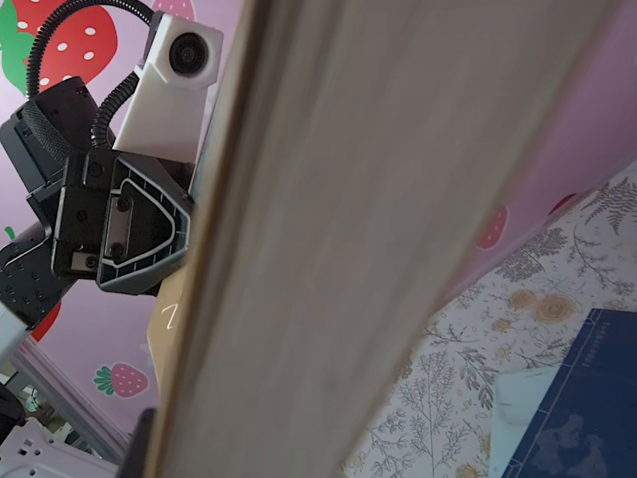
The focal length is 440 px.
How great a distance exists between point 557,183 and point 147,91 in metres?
0.652

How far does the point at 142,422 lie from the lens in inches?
3.36

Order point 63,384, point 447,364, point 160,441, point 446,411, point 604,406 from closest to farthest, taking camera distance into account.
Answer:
point 160,441 < point 604,406 < point 446,411 < point 447,364 < point 63,384

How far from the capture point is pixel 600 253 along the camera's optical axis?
0.598 m

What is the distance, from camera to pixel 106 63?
1.875 feet

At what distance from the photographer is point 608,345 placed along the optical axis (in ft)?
1.572

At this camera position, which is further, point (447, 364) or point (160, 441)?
point (447, 364)

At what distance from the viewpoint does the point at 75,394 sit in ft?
2.355

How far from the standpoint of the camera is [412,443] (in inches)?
22.04

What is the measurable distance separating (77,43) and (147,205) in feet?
1.666

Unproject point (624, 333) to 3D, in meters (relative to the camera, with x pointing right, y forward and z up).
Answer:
(0.252, 0.480, -0.072)

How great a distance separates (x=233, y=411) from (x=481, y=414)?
0.523m

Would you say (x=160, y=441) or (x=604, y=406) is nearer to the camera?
(x=160, y=441)

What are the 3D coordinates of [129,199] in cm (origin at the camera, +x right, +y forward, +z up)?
(-9.5, 20.3, 1.8)

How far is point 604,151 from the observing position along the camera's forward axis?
72.4 cm

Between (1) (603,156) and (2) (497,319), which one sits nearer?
(2) (497,319)

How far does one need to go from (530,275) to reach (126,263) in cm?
55.5

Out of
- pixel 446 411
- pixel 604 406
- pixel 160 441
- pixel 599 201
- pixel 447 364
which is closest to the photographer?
pixel 160 441

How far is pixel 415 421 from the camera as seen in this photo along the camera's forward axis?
1.903 feet

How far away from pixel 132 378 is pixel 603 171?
30.33 inches

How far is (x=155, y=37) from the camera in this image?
208 mm

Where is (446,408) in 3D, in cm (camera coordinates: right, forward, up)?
(12.9, 56.8, -17.2)

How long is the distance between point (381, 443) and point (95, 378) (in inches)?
18.51
